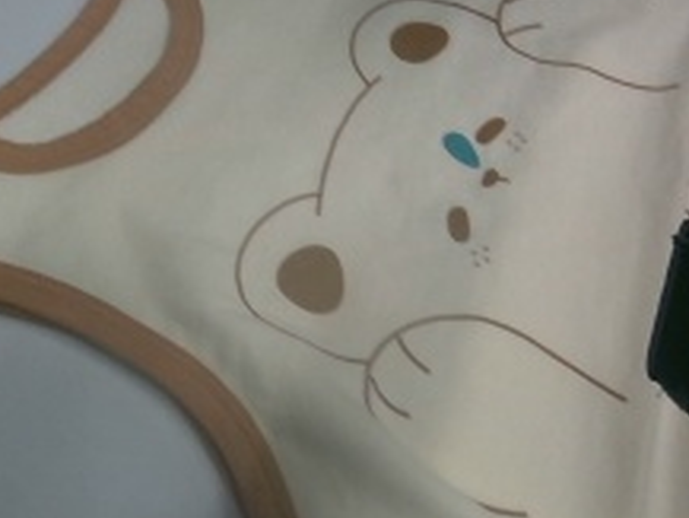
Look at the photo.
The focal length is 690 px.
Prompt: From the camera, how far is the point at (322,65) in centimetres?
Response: 25.1cm.

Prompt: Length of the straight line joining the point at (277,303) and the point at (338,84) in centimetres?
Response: 8.9cm.

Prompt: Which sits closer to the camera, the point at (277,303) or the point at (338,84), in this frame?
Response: The point at (277,303).

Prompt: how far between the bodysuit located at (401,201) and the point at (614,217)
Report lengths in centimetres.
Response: 7.1cm.

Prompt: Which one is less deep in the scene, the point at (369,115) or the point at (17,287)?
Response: The point at (17,287).

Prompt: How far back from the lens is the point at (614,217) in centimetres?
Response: 24.0cm.

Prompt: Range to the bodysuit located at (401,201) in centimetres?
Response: 23.0cm.

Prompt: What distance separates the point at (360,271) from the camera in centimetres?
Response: 21.5cm.

